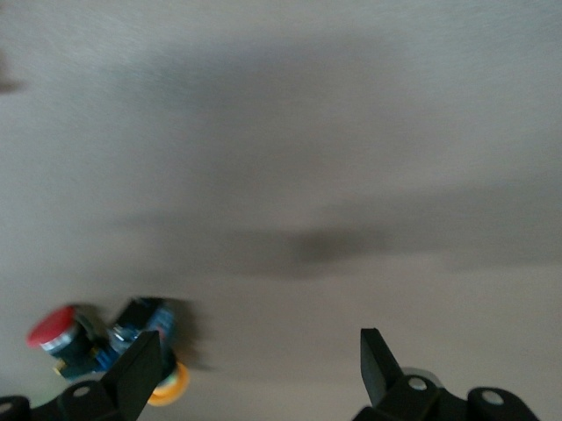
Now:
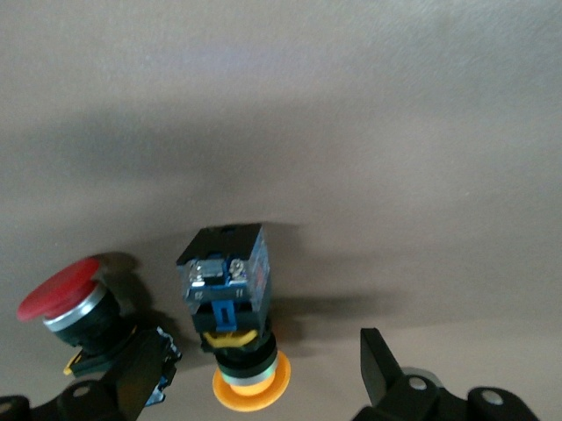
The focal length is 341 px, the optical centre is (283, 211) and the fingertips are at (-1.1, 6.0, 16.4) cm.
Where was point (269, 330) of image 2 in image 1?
[172, 353]
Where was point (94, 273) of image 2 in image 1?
[70, 317]
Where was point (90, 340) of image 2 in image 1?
[69, 355]
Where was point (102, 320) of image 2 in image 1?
[75, 344]
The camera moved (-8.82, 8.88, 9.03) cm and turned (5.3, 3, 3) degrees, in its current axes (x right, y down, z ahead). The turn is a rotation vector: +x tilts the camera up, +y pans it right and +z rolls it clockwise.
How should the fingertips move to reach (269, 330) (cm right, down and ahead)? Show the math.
Match in image 1: (172, 353)
Lens distortion: small
Without the rotation = (172, 353) rotated by (-5.3, -3, -3) degrees = (155, 401)
Parallax in x = 155 - 269 = -114 px
Pixels from centre = 155 - 283 = -128 px
Depth = (focal length · move right - pixels from centre · move ahead) / parallax = (341 · (-8.82) - (-128) · 9.03) / (-114) = (-3007.62 - (-1155.84)) / (-114) = -1851.78 / (-114) = 16.2 cm
Right of the camera = (x - centre x) · depth / focal length = (269 - 283) · 16.2 / 341 = -0.7 cm
Down from the camera = (y - centre y) · depth / focal length = (330 - 211) · 16.2 / 341 = 5.7 cm
Offset = (right, down, depth) - fingertips = (-0.7, 5.7, 16.2) - (-1.1, 6.0, 16.4) = (0.4, -0.3, -0.2) cm
Between the fingers? yes
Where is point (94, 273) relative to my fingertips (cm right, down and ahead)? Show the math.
Match in image 1: (70, 317)
Lens distortion: small
Without the rotation = (70, 317) rotated by (-5.3, -3, -3) degrees = (43, 370)
Parallax in y = 370 - 273 = 97 px
Pixels from centre = 370 - 211 = 159 px
Depth = (focal length · move down - pixels from centre · move ahead) / parallax = (341 · 8.88 - 159 · 9.03) / 97 = (3028.08 - 1435.77) / 97 = 1592.31 / 97 = 16.4 cm
Right of the camera = (x - centre x) · depth / focal length = (94 - 283) · 16.4 / 341 = -9.1 cm
Down from the camera = (y - centre y) · depth / focal length = (273 - 211) · 16.4 / 341 = 3.0 cm
Offset = (right, down, depth) - fingertips = (-9.1, 3.0, 16.4) - (-1.1, 6.0, 16.4) = (-8.0, -3.0, 0.0) cm
Between the fingers? no
